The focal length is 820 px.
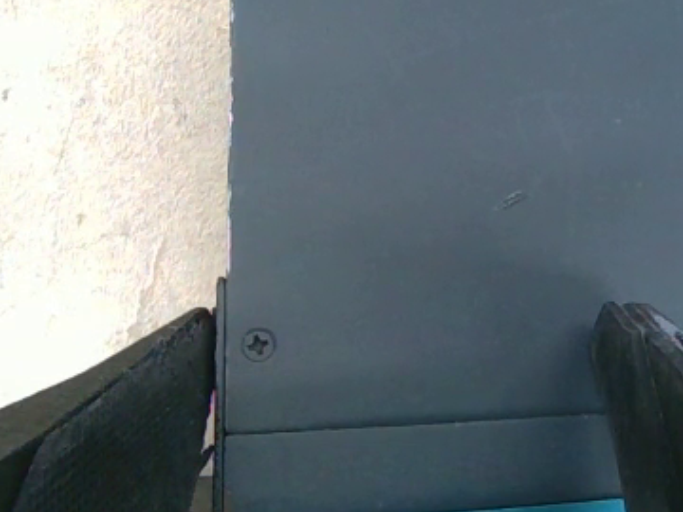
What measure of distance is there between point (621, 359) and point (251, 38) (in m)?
0.087

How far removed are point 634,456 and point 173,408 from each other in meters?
0.067

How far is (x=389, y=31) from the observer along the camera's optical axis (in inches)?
6.01

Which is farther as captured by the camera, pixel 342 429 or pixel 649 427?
pixel 342 429

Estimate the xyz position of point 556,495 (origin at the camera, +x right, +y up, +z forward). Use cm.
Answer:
(3.9, -4.3, 14.7)

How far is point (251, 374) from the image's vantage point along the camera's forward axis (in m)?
0.146

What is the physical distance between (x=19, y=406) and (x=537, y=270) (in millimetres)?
89

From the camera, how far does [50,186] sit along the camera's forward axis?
0.608 ft

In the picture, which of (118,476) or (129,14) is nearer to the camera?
(118,476)

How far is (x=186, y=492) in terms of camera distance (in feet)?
0.417

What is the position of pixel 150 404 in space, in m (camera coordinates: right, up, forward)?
(-0.024, -0.019, 0.112)

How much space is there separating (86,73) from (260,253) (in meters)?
0.070

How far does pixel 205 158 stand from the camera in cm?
18.9

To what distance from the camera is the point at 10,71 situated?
0.186m

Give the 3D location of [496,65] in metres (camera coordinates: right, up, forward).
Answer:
(0.030, 0.037, 0.153)

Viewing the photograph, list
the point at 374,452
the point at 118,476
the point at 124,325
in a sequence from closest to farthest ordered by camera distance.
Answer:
the point at 118,476 → the point at 374,452 → the point at 124,325

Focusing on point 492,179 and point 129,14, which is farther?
point 129,14

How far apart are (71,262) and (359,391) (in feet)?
0.244

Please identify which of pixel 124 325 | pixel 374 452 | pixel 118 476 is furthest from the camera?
pixel 124 325

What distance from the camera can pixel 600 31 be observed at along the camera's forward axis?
0.156m

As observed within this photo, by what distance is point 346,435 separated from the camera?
14.6 cm

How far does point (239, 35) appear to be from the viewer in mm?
151
